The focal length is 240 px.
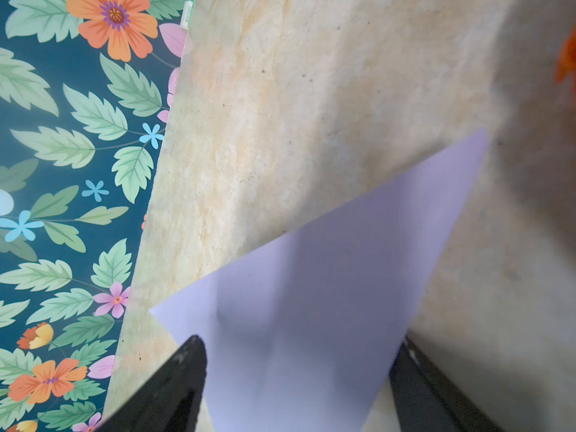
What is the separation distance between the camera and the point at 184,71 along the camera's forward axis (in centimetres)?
30.7

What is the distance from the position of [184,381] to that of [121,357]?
0.408 meters

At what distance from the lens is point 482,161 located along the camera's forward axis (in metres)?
0.085

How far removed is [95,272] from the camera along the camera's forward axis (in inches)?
13.52

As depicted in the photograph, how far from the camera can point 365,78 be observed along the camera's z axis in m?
0.121

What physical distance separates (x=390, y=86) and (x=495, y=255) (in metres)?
0.078

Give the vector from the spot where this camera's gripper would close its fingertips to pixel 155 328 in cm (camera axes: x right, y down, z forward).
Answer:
(-16.4, 8.0, 20.5)

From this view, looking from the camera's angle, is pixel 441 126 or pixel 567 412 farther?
pixel 441 126

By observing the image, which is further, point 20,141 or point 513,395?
point 20,141

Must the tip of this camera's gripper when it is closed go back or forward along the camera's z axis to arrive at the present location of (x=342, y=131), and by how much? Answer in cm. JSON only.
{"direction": "forward", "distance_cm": 3.1}

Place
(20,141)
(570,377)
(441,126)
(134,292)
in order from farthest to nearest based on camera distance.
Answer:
(134,292)
(20,141)
(441,126)
(570,377)

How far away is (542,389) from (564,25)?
104 mm

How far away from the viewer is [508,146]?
8.0 centimetres

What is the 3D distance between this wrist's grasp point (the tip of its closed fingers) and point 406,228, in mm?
64

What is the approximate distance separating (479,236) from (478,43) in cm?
6.7

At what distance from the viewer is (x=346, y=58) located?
0.130m

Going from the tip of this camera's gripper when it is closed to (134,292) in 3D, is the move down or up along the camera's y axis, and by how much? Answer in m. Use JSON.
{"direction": "down", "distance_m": 0.059}

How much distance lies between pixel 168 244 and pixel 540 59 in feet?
1.070

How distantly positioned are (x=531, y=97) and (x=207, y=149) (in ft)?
0.760

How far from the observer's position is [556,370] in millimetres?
70

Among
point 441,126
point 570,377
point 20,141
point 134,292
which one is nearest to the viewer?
point 570,377

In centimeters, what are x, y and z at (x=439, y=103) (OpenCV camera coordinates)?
(6.1, -4.2, 9.6)

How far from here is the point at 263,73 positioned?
0.601 ft

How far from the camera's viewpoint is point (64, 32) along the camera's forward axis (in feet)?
0.805

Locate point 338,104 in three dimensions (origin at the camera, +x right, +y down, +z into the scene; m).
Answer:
(0.028, -0.057, 0.131)

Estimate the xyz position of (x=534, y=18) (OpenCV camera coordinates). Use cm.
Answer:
(8.2, -6.2, 7.8)

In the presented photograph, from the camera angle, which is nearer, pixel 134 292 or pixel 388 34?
pixel 388 34
